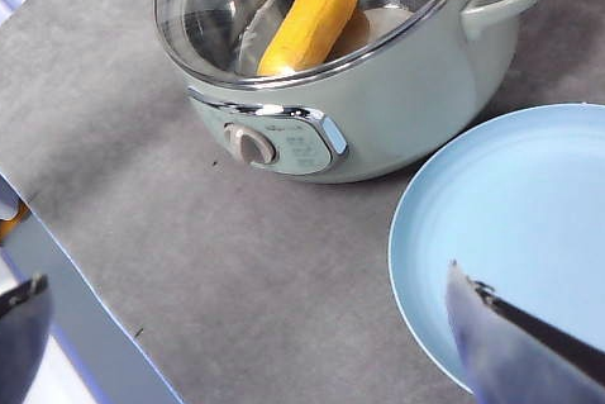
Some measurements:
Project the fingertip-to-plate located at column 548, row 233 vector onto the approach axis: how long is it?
20.3 centimeters
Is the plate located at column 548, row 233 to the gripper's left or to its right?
right
